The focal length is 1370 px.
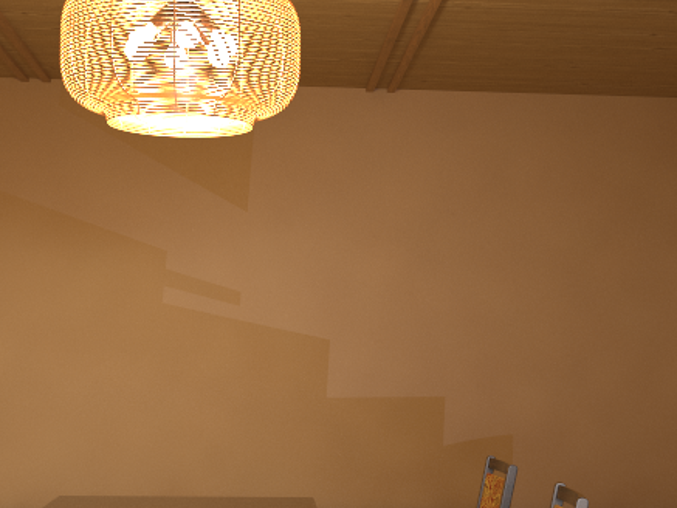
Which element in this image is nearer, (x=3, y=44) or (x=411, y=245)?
(x=3, y=44)

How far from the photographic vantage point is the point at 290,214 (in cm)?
809

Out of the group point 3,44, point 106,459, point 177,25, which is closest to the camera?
point 177,25

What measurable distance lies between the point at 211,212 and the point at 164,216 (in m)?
0.27

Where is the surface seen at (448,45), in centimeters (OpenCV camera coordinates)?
(56, -105, 703)

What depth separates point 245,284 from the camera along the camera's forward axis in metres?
8.04

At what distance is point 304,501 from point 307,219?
3.06 meters

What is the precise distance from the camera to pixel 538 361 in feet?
26.6

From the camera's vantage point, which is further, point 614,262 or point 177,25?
point 614,262

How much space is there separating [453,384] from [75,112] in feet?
8.90

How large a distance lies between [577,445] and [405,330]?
1232mm

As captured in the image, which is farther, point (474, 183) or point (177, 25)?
point (474, 183)

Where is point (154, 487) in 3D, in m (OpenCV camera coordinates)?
(-1.07, 1.35, 7.92)

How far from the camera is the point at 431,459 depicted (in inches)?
316

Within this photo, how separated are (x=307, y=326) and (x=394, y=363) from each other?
555 millimetres

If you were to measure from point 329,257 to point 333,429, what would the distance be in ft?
3.31

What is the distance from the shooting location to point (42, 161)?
316 inches

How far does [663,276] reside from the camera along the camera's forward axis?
8.18m

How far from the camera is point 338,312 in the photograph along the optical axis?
8055 mm

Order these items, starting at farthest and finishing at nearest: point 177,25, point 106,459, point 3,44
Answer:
point 106,459
point 3,44
point 177,25

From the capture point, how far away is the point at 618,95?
8233 mm

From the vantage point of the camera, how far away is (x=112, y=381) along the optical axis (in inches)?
313

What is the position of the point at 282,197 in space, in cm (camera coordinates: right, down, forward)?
(-33, -33, 809)
